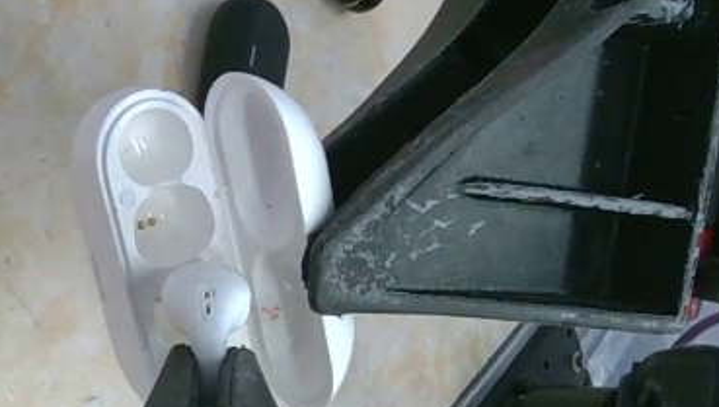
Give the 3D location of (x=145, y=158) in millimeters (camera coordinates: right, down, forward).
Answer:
(-39, -8, 152)

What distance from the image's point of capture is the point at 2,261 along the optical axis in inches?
10.71

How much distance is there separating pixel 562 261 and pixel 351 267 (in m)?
0.051

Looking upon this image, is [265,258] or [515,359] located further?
[515,359]

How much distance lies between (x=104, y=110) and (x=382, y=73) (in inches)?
12.95

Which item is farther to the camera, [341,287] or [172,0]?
[172,0]

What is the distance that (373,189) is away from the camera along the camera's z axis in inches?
5.95

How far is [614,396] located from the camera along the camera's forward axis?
0.478 meters

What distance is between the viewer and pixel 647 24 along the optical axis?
17.4 centimetres

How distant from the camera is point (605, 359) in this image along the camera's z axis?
0.639 meters

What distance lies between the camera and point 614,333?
65.3 cm

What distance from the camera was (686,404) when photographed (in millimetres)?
434

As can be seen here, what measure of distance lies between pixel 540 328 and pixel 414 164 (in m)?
0.436

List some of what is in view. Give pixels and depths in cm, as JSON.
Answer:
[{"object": "white earbud", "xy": [207, 304], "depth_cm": 14.6}, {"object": "white charging case", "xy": [154, 213], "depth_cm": 15.2}]

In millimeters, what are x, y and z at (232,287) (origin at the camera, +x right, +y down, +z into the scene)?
(-23, 15, 149)

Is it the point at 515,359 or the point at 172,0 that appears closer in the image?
the point at 172,0

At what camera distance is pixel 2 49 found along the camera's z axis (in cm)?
28.3

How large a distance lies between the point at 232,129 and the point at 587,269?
79 millimetres
